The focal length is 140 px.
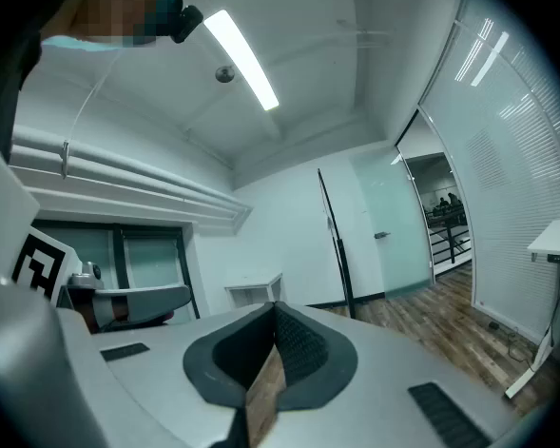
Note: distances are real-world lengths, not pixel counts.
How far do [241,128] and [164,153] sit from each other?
140.0 centimetres

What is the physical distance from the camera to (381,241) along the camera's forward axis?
1.95 meters

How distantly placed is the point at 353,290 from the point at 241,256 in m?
2.11

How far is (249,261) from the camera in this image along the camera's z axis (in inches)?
105.90

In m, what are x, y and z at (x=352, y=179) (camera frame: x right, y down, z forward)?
(1.177, -0.735, 2.180)

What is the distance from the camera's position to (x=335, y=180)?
2.27 m

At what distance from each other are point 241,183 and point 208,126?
1277 millimetres

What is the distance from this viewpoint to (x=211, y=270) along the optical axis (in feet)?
6.53

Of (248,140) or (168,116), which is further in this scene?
(248,140)

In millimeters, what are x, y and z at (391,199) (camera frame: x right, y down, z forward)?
(1734, -400, 1935)

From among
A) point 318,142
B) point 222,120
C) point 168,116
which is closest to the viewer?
point 168,116

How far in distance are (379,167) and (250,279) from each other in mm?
2850

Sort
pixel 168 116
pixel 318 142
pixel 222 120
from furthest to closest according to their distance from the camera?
pixel 318 142, pixel 222 120, pixel 168 116

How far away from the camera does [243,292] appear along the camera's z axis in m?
2.57

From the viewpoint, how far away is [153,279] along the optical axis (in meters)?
1.40

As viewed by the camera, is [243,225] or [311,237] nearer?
[311,237]

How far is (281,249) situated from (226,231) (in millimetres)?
1114

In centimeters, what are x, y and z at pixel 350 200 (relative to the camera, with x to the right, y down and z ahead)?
(112.1, -38.5, 216.9)

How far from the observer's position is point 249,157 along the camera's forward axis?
297.5 cm

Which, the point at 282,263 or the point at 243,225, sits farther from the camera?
the point at 243,225

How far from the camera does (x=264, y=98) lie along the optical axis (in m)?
1.39

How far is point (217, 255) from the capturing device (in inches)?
87.77

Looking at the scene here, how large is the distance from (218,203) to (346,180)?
2.08m
